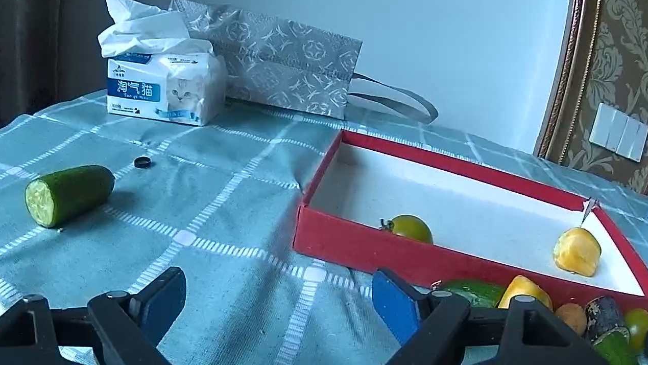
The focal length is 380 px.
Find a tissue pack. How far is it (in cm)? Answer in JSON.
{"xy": [163, 87], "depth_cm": 40.9}
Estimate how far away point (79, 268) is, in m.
0.195
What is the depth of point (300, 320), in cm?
19.2
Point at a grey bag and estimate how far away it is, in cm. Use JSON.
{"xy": [285, 64], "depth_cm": 51.8}
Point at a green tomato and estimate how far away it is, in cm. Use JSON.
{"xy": [404, 225], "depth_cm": 23.2}
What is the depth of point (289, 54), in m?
0.513
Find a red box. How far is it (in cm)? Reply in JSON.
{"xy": [501, 223], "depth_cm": 32.1}
